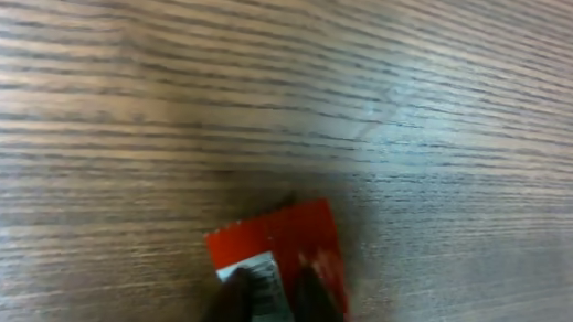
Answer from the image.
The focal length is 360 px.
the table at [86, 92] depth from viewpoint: 73 mm
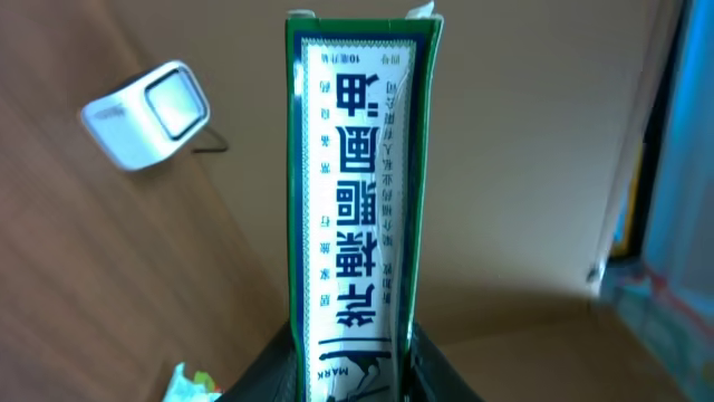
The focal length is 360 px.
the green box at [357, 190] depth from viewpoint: 74 mm
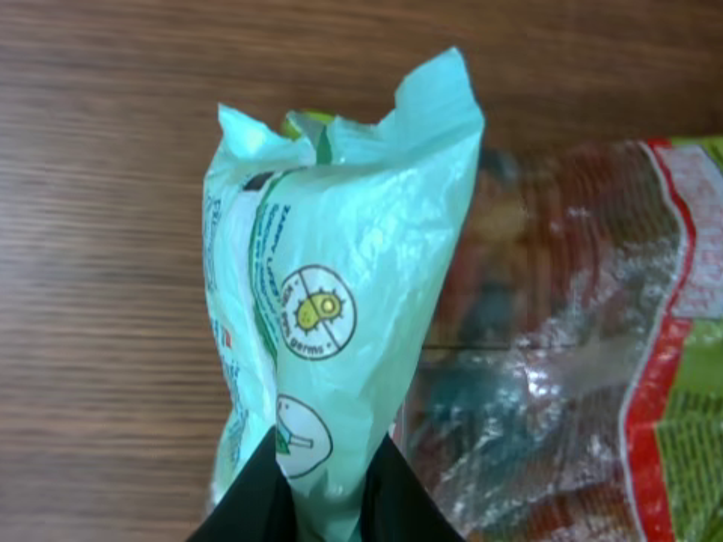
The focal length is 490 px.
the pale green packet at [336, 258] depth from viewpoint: 68 mm
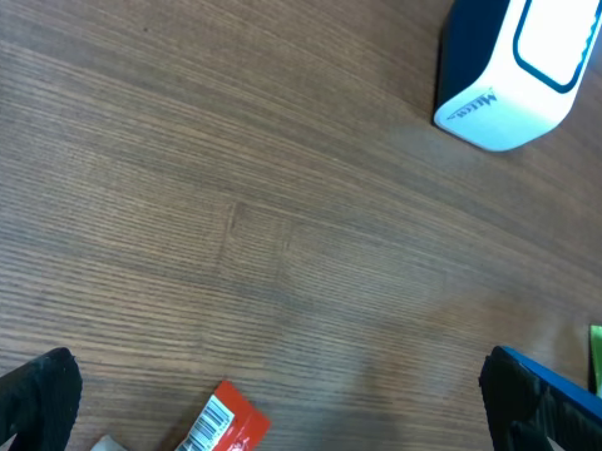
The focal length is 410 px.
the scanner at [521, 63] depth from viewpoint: 270 mm
